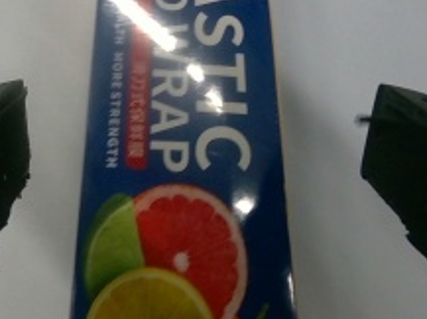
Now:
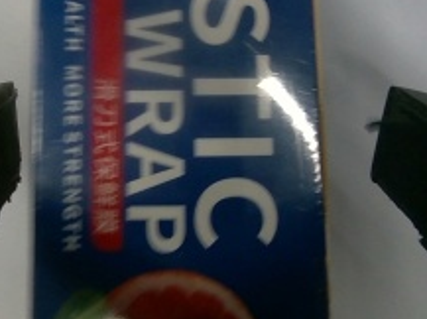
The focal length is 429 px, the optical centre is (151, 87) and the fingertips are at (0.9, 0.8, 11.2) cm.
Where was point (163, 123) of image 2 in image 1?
[175, 89]
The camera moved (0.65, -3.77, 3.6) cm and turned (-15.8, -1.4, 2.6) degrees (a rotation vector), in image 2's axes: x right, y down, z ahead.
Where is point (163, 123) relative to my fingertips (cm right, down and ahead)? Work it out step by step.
In image 1: (175, 89)
Lens distortion: small
Without the rotation = (175, 89) rotated by (15.8, 1.4, -2.6) degrees = (184, -34)
Disparity in y = -34 − 123 = -157 px
Pixels from centre = -34 − 87 = -121 px
Depth = (focal length × move down − pixels from centre × move ahead) ÷ disparity = (429 × (-3.77) − (-121) × 3.6) ÷ (-157) = (-1617.33 − (-435.6)) ÷ (-157) = -1181.73 ÷ (-157) = 7.5 cm
Right of the camera = (x − centre x) × depth ÷ focal length = (163 − 151) × 7.5 ÷ 429 = 0.2 cm
Down from the camera = (y − centre y) × depth ÷ focal length = (123 − 87) × 7.5 ÷ 429 = 0.6 cm
Offset = (right, down, depth) − fingertips = (0.2, 0.6, 7.5) − (0.9, 0.8, 11.2) = (-0.7, -0.2, -3.7) cm
Between the fingers? maybe
